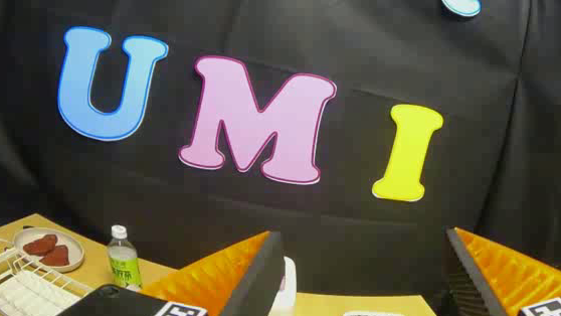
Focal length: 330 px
Question: Quick one: depth of the spot at <233, 210>? Roughly is fine. Spell it out.
Answer: Eighty-two centimetres

Question: What's the distance from my viewpoint to the white container seen at <283, 315>? Roughly is fine. Spell it out.
Answer: Forty-eight centimetres

Question: How much distance separates the camera from the green-labelled bottle seen at <124, 260>? Roughly is fine. Spell it out.
Answer: Fifty-five centimetres

Question: i need the depth for the spot at <355, 37>
Roughly is fine. Spell it out.
Answer: Seventy-nine centimetres

Question: Taking 60 centimetres as the threshold, is the spot at <411, 60> beyond it from the camera?
Answer: Yep

Question: How far is the spot at <237, 136> from me, looking through this camera? Roughly is fine. Spell it out.
Answer: Eighty centimetres

Question: Tell me how far into the scene the spot at <322, 129> sits, measured from the camera. Roughly is fine. Spell it out.
Answer: Eighty-one centimetres

Question: how far away is the spot at <157, 255> from the camera in this shot
Roughly is fine. Spell it out.
Answer: Eighty-four centimetres

